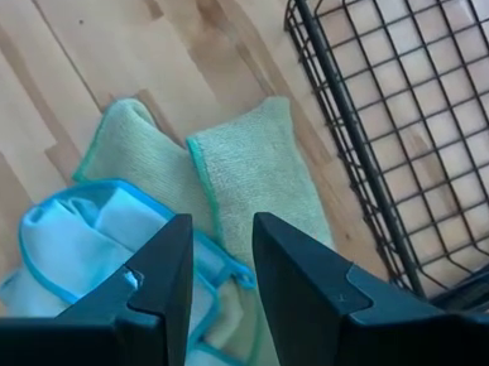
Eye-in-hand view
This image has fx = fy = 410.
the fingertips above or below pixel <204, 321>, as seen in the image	above
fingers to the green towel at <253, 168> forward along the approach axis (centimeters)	17.2
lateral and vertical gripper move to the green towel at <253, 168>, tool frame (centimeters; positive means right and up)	[+3.0, -4.6]
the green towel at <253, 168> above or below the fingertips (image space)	above
